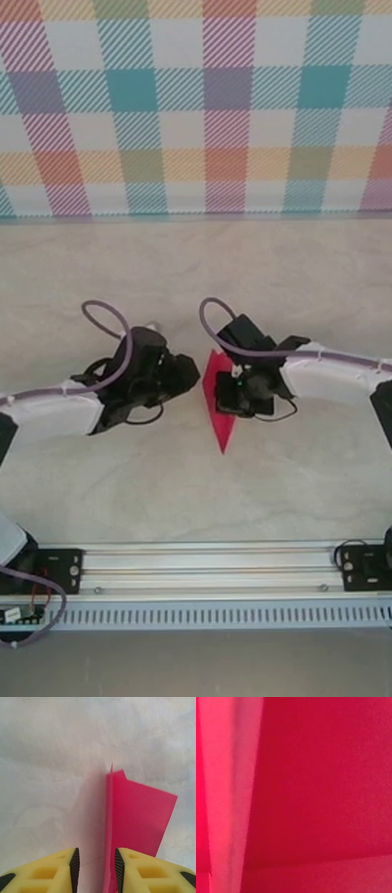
Can you tell how far point (335, 710) is from the camera in millimetres?
around 84 mm
Point (371, 772) — depth in millimetres?
around 86 mm
What's the distance from my viewpoint to point (262, 805) in millimetres?
around 83 mm
Please estimate how far point (274, 760) lies from point (335, 710). (in millimetres)
around 17 mm
If I'm looking through this camera, how far away is point (379, 772) in millimetres?
around 86 mm
